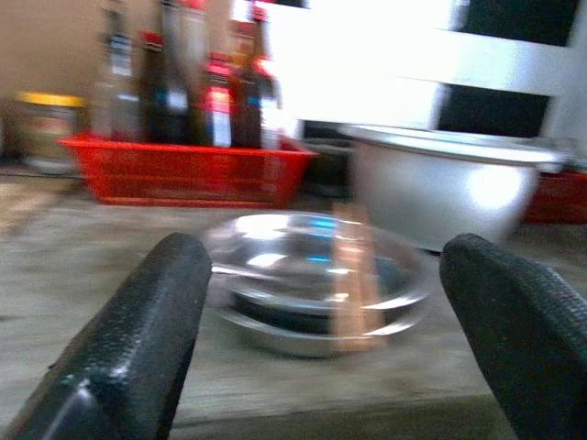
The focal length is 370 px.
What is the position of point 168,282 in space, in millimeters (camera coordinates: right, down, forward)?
(-24, 13, 72)

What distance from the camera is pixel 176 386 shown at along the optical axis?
69 mm

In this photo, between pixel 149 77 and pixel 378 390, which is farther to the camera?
pixel 149 77

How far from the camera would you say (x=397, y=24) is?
0.720 meters

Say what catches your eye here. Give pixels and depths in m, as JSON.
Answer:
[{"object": "stacked steel plates", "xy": [316, 285], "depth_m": 0.304}]

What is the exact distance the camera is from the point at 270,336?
22.1 centimetres

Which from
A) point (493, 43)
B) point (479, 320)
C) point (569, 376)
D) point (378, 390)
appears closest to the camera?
point (569, 376)

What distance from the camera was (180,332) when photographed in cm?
7.1

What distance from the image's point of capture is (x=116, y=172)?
0.467 m

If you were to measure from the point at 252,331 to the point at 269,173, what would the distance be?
315mm

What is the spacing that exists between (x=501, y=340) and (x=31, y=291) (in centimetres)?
31.1

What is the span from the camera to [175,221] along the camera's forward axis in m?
0.451

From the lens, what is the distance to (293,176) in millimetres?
517

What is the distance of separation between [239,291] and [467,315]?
15.7 centimetres

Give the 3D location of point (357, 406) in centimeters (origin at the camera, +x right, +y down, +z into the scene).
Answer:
(3.4, 10.4, 20.1)

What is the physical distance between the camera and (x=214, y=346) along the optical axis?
0.770 feet

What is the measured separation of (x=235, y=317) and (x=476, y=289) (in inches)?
6.63

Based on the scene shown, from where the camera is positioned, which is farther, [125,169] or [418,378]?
[125,169]
